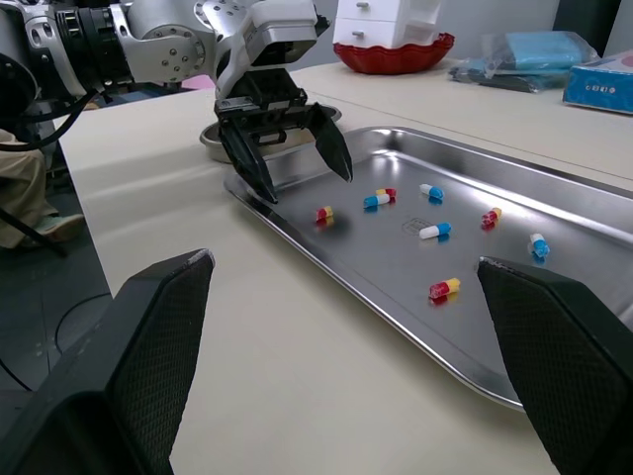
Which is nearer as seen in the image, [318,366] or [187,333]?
[187,333]

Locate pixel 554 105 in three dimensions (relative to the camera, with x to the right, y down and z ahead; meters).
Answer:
(0.341, -0.195, 0.551)

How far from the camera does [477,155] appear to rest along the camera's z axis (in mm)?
347

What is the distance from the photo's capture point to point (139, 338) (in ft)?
0.202

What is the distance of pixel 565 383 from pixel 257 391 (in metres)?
0.140

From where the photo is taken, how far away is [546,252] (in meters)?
0.250

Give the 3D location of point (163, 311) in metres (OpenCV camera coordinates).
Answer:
(-0.028, 0.013, 0.069)

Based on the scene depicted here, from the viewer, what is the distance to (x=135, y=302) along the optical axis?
6.9 cm

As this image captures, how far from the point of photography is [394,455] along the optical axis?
15.0cm

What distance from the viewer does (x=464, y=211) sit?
30.9 centimetres

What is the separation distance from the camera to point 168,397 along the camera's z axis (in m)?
0.071

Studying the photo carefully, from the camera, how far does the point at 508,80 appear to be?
637 millimetres

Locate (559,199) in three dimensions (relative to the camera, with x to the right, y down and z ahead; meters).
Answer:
(0.187, -0.032, 0.297)

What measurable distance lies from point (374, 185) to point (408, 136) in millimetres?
84

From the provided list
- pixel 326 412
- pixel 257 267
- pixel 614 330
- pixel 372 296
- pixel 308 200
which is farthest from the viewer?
pixel 308 200

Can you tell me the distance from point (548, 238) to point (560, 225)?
25 mm

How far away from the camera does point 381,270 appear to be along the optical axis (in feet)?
0.829

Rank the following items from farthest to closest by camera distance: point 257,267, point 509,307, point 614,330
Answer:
point 257,267 > point 509,307 > point 614,330

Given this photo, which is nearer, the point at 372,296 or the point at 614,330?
the point at 614,330

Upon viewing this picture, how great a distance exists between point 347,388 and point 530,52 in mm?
649

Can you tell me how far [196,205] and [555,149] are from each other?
0.370 m

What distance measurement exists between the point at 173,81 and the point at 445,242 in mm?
267

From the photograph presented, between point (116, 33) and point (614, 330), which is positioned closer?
point (614, 330)
